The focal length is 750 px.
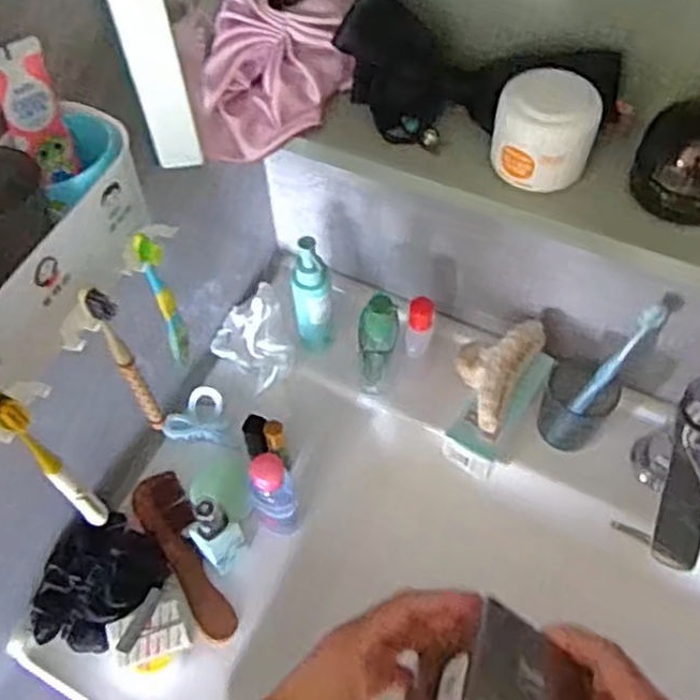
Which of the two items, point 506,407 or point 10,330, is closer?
point 10,330

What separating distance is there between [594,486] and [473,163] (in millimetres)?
463

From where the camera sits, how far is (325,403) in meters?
0.773

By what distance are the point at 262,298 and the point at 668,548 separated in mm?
446

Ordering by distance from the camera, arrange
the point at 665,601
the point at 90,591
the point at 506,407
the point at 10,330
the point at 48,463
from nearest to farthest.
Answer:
the point at 10,330, the point at 48,463, the point at 90,591, the point at 506,407, the point at 665,601

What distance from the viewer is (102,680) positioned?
2.072ft

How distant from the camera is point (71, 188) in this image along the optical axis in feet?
1.339

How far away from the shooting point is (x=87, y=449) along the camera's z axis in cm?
64.1

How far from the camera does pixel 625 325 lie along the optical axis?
0.707 meters

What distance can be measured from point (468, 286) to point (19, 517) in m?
0.461

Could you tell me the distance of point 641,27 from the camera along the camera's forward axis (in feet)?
1.476

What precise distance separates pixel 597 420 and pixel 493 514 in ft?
0.634

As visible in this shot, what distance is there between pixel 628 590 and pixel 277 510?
40.7 cm

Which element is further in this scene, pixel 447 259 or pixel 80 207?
pixel 447 259

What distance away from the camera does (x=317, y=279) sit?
2.322 feet

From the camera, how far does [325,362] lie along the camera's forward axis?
788 millimetres

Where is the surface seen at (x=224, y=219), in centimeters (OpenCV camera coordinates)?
(-12.6, -13.1, 74.0)

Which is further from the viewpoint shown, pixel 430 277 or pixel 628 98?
pixel 430 277

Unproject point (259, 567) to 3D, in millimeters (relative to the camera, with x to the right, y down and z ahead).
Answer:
(-82, 195, 693)

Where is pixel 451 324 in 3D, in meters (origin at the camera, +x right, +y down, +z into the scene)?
(0.107, -0.028, 0.803)

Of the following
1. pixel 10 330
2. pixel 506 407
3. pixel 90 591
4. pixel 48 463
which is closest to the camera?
pixel 10 330

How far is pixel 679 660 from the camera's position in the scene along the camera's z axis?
0.808 metres

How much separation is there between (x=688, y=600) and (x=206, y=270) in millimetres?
592
